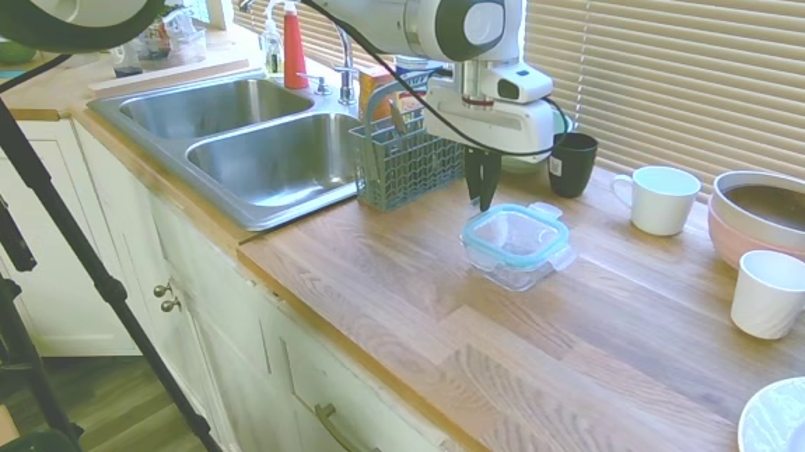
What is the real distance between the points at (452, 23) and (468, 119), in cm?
18.7
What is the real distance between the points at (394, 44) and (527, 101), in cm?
17.2
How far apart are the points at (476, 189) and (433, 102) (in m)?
0.139
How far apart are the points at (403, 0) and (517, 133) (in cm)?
21.5
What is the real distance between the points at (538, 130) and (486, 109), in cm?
8.6
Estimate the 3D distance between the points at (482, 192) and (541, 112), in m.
0.161
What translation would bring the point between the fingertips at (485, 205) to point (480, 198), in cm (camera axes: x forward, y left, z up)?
-1.5, 0.7, 1.0
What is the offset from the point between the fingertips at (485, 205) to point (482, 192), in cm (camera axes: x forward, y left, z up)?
-2.0, 0.5, 1.8
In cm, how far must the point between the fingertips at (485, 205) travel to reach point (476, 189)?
3.0
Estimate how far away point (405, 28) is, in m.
0.605
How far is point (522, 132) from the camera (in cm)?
69.1
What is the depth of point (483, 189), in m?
0.780
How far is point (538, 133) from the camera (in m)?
0.673
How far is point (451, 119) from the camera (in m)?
0.766
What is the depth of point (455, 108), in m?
0.757
